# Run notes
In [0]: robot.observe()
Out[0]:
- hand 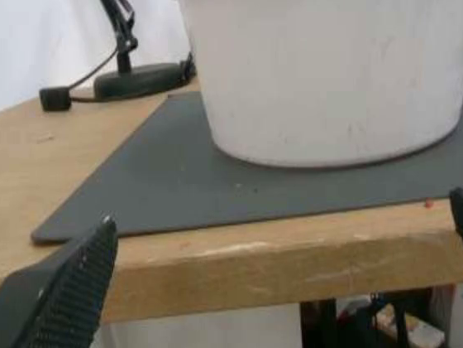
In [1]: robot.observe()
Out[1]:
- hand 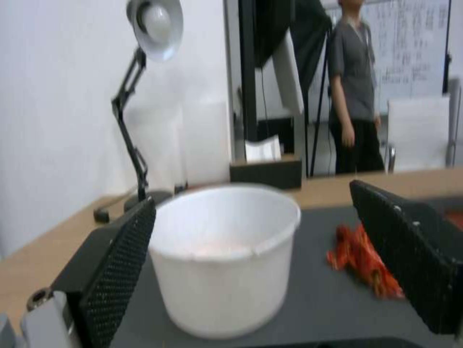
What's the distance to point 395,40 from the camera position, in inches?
89.5
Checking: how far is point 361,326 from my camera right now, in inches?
11.6
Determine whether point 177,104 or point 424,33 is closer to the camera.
point 177,104
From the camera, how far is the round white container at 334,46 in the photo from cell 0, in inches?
8.7
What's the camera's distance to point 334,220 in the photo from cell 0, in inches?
7.0
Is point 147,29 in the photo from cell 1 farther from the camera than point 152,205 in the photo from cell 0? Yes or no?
Yes.
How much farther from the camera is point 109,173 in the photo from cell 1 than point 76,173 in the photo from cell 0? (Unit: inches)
22.6
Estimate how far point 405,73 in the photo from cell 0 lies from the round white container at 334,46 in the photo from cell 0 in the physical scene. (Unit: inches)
1.7
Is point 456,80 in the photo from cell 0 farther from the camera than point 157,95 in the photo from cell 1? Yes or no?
No.
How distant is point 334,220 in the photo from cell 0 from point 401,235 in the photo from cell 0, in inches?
1.2
